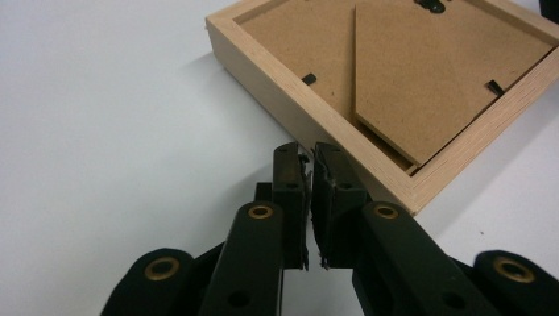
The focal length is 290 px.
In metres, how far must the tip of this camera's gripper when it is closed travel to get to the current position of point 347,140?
0.020

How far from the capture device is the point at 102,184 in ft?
0.413

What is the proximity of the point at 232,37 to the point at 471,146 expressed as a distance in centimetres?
10.4

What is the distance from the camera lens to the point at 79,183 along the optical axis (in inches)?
4.97

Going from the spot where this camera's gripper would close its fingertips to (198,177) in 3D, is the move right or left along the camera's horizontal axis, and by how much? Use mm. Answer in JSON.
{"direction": "left", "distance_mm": 46}

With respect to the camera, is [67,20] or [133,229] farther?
[67,20]

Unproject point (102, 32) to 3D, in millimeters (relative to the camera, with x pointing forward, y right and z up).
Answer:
(175, -109, 78)

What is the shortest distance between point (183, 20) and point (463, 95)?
16.1 cm

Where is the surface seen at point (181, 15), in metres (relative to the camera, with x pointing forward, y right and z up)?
(0.182, -0.063, 0.092)

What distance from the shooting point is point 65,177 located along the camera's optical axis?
128 mm

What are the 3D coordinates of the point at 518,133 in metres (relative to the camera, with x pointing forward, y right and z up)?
(0.137, 0.115, 0.012)

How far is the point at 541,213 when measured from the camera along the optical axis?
11.8cm

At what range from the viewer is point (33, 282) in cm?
10.7

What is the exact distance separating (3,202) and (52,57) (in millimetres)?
89

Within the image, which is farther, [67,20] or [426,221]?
[67,20]

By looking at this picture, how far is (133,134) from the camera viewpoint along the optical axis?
139mm

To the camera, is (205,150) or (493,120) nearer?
(493,120)

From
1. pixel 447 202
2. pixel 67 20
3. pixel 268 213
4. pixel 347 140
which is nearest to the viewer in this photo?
pixel 268 213

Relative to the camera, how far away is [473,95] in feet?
0.373

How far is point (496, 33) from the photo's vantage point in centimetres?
13.1

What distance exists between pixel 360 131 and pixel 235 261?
7.2 centimetres

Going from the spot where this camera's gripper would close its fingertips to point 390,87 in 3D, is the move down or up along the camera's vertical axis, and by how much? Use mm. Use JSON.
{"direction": "up", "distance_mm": 29}

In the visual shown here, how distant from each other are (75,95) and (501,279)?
0.614ft

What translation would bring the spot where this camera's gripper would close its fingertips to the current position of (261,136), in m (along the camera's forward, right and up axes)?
(0.026, -0.018, 0.013)

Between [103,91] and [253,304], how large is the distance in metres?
0.152

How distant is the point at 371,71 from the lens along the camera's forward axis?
0.371 ft

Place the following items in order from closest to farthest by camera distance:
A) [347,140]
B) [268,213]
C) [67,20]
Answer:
[268,213] < [347,140] < [67,20]
